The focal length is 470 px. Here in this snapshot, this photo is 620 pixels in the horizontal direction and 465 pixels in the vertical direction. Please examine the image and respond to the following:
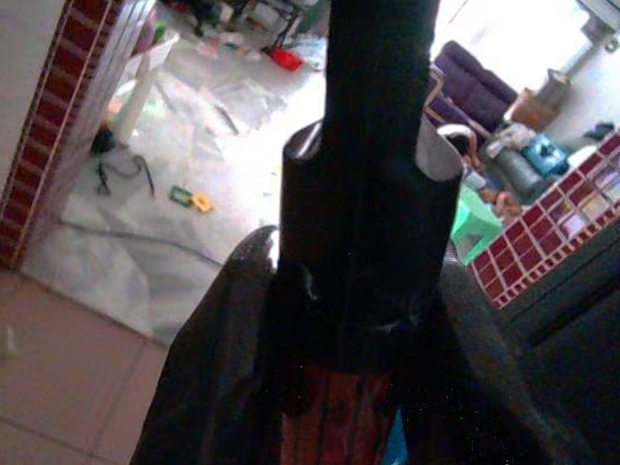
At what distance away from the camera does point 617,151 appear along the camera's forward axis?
0.903 metres

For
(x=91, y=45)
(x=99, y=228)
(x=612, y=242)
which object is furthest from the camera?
(x=99, y=228)

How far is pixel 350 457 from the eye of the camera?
0.084m

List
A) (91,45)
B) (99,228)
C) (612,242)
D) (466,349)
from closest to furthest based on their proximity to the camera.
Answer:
(466,349) → (91,45) → (612,242) → (99,228)

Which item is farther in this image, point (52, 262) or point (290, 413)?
point (52, 262)

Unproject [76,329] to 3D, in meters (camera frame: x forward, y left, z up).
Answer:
(0.952, 0.479, -0.200)

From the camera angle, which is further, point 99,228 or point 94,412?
point 99,228

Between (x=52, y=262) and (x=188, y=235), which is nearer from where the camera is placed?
(x=52, y=262)

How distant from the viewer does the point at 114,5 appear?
67.0 centimetres

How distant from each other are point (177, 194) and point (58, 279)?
51.3 centimetres

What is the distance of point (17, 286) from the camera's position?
0.940 m

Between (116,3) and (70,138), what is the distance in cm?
25.7

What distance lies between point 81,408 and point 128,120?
864 mm

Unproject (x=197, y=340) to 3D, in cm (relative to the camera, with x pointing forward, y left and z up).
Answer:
(6.4, 1.6, -1.5)

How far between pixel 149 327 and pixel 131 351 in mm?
79

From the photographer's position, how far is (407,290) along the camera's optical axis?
2.53 inches

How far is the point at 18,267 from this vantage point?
3.169 ft

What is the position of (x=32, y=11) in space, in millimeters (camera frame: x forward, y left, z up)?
(691, 424, 337)

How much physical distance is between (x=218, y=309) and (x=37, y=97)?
0.852 m

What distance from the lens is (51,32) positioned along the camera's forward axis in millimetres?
705

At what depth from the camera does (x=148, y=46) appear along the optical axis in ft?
3.563

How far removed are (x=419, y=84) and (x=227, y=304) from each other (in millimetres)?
40

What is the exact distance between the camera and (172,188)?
145.9cm
